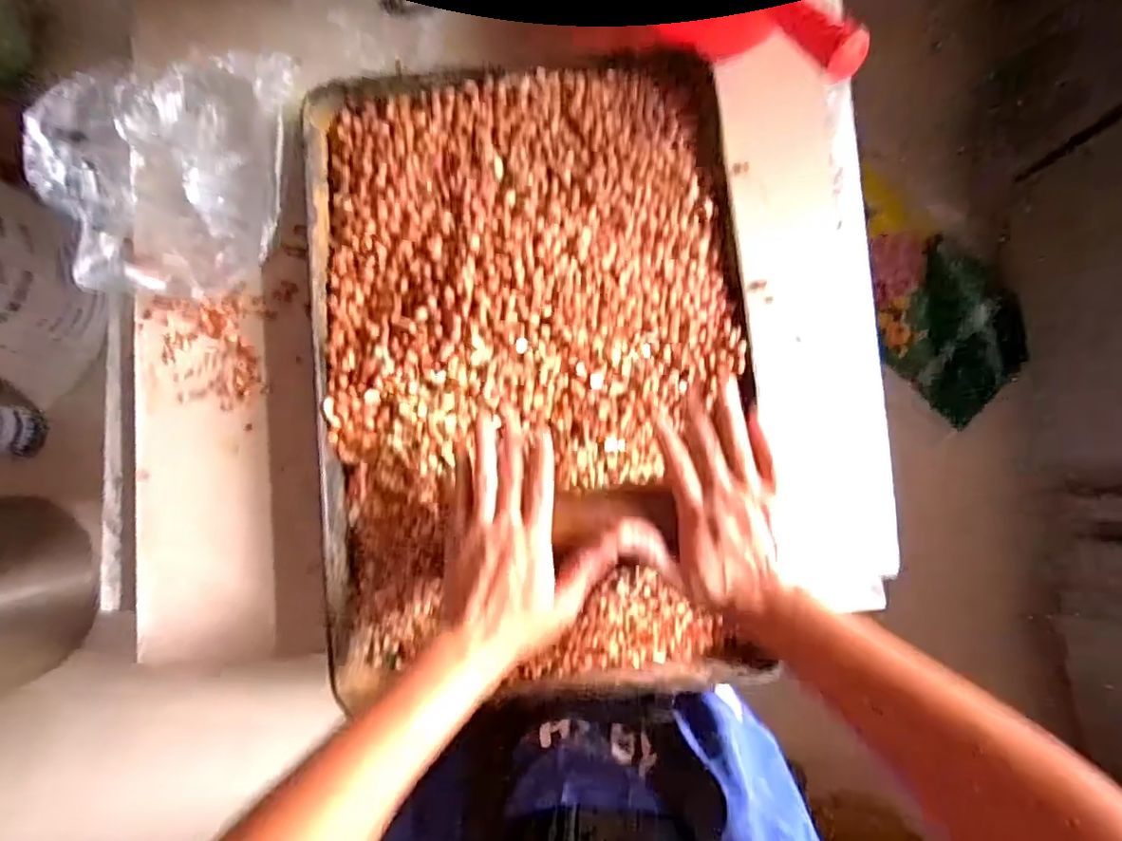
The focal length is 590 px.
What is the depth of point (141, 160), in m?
0.56
